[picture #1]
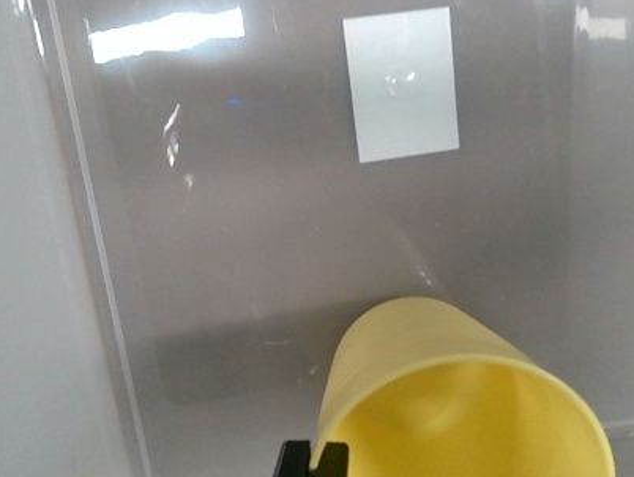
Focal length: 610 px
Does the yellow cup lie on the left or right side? right
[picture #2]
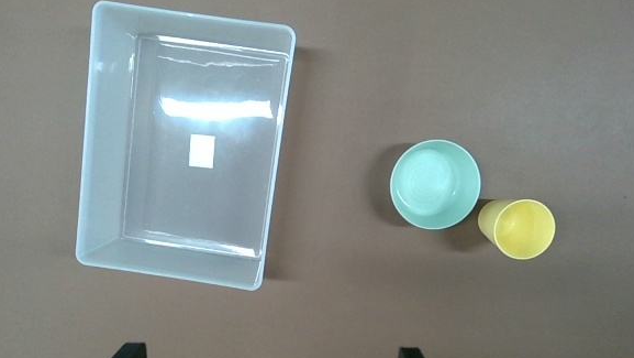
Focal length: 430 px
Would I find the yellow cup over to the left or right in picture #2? right
